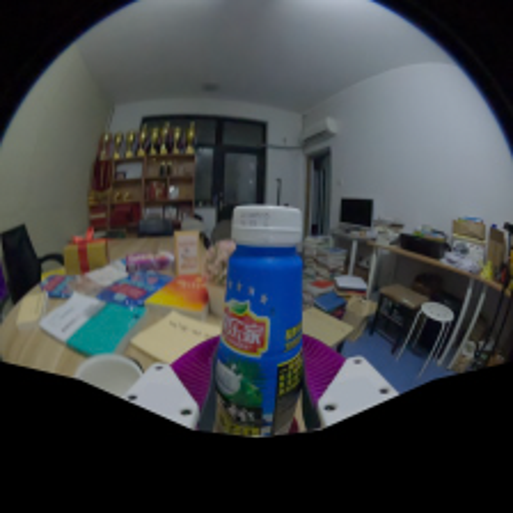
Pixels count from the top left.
### Camera-wise, the cluttered table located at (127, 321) or the white cap, which is closer?
I'd say the white cap.

### i wonder if the white cap is wider than 4 centimeters
No

### Which one is closer up, the dark doorway or the blue bottle?
The blue bottle, I think.

### How long does the white cap measure from end to end?
Around 3.2 centimeters long.

